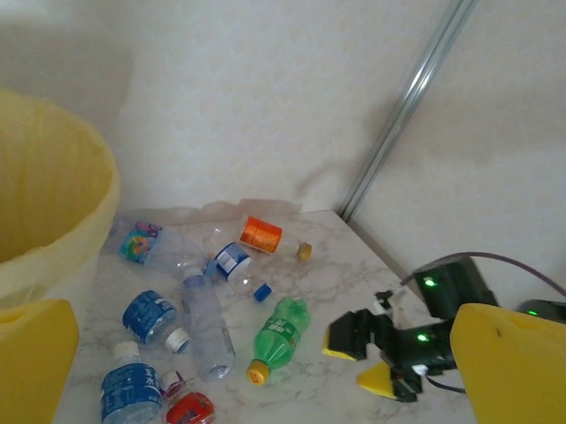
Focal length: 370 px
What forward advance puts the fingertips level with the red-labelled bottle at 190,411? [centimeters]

approximately 18 cm

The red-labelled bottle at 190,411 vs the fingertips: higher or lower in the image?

lower

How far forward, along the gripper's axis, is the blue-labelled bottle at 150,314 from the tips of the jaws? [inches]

approximately 12 in

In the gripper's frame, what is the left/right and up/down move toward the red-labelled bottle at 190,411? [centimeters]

8 cm left / 34 cm down

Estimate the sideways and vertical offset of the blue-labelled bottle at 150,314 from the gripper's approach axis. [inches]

6 in left / 12 in down

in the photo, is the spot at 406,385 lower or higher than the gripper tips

lower

